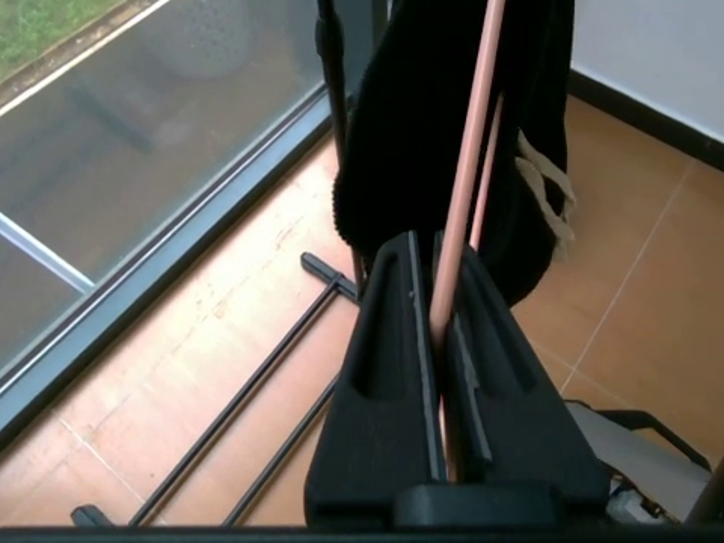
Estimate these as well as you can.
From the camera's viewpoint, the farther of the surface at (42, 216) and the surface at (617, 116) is the surface at (617, 116).
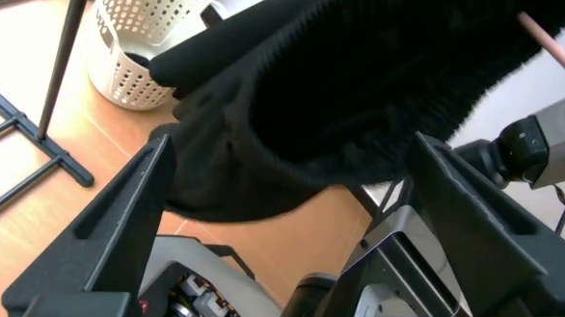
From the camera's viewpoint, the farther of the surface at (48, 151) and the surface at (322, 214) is the surface at (322, 214).
